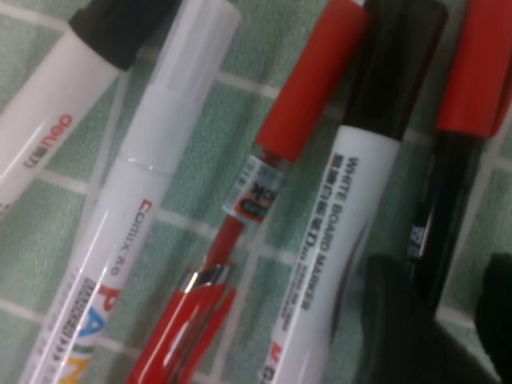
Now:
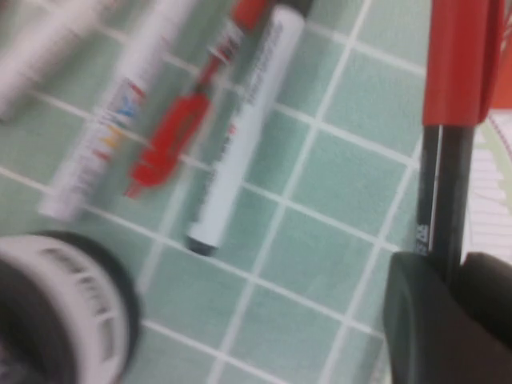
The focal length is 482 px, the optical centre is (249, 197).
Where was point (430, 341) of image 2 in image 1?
on the gripper
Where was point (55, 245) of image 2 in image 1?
out of view
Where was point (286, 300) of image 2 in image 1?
out of view
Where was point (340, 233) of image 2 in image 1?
out of view
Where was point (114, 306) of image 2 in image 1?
out of view
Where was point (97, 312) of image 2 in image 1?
out of view
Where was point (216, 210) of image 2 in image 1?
out of view
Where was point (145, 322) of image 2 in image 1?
out of view
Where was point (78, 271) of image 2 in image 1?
out of view
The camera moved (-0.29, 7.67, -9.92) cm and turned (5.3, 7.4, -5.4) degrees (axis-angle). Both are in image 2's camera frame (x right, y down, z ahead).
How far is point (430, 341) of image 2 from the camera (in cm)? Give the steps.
In image 1: it moves with the camera, so can't triangulate
Depth by eye ~ 7.7 cm
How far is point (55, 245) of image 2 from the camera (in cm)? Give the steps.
In image 1: out of view, so can't triangulate
Depth by eye ~ 20.7 cm
